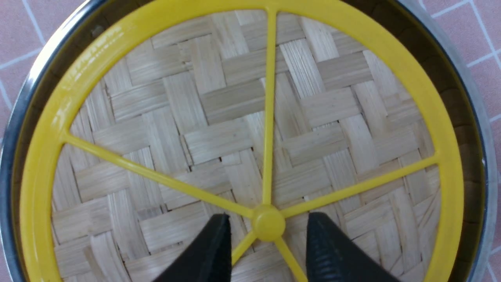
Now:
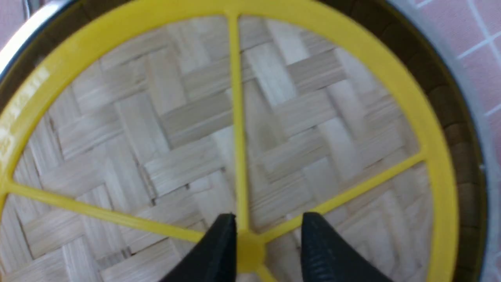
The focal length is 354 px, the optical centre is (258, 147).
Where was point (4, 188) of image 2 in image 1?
[62, 138]
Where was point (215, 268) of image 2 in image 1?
on the gripper
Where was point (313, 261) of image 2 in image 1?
on the gripper
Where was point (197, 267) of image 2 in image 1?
on the gripper
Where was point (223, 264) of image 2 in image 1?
on the gripper
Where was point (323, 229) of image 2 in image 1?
on the gripper
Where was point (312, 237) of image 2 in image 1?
on the gripper
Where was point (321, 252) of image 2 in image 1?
on the gripper
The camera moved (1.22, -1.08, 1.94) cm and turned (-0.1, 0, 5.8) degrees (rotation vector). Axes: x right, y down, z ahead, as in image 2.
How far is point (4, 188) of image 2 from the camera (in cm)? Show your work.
Match in image 1: (62, 138)
Lens distortion: small
Without the rotation = (62, 138) rotated by (0.1, 0, -5.8) degrees = (62, 157)
Parallax in x = 62 - 4 = 58 px
Pixels from centre = 62 - 258 = -196 px
Depth = (focal length × move right - pixels from centre × move ahead) / parallax = (354 × 1.22 - (-196) × 1.94) / 58 = (431.88 - (-380.24)) / 58 = 812.12 / 58 = 14.0 cm
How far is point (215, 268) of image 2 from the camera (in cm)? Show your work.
Match in image 1: it moves with the camera, so can't triangulate
Estimated depth ≈ 8.1 cm
